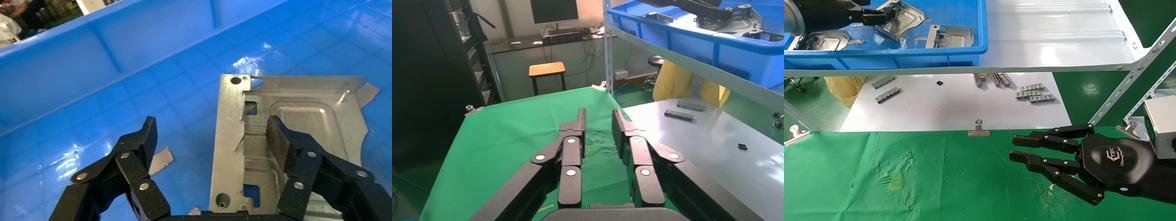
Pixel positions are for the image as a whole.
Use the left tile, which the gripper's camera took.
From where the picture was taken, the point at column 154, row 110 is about 304 millimeters away.
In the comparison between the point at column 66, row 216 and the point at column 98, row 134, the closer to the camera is the point at column 66, row 216.
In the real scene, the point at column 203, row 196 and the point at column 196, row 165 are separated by 36 millimeters, point to point.
